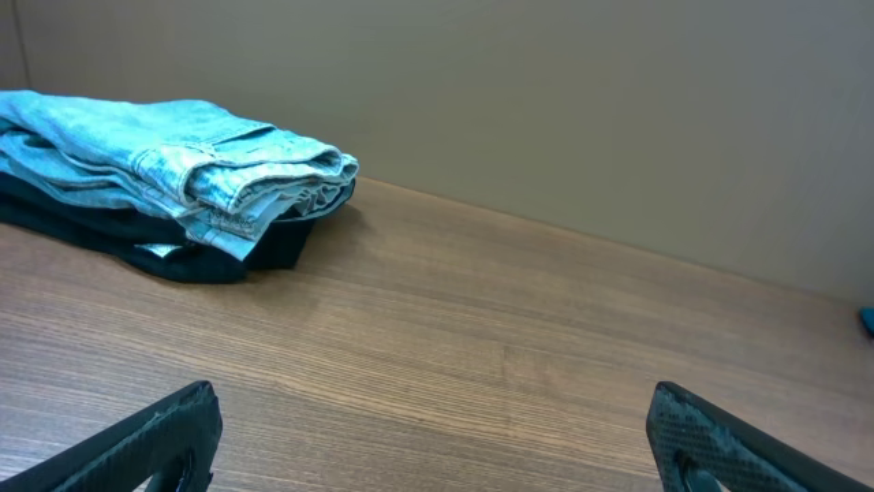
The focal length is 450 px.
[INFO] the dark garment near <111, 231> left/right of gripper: left
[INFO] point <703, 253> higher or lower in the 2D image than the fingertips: higher
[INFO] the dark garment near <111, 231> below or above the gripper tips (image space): above
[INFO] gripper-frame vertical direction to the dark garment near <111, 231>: down
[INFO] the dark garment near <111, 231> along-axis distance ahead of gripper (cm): 24.2
